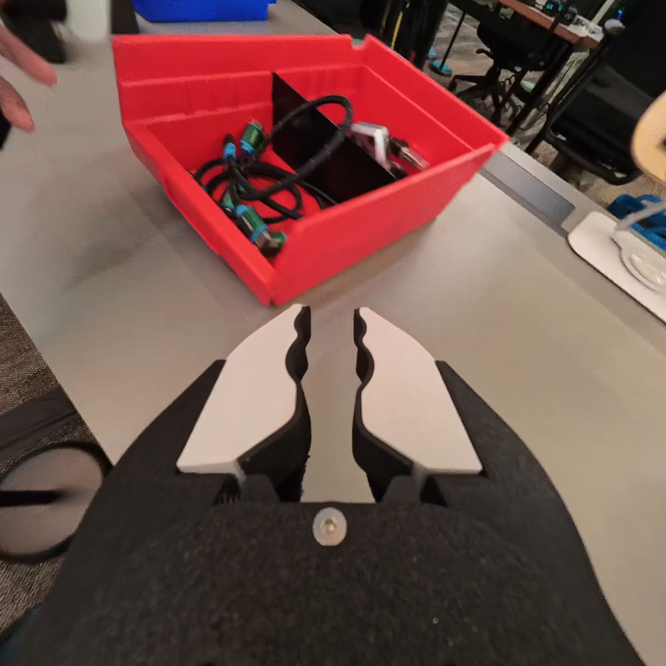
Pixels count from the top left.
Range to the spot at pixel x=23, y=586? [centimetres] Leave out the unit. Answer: 58.8
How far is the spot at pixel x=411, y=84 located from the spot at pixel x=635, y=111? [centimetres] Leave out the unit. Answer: 157.7
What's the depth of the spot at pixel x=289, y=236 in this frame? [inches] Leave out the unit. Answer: 6.3
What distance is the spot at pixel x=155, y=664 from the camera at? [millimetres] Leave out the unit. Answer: 36
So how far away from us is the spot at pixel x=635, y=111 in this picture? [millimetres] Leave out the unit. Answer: 1166
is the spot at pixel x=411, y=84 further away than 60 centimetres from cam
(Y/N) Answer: N
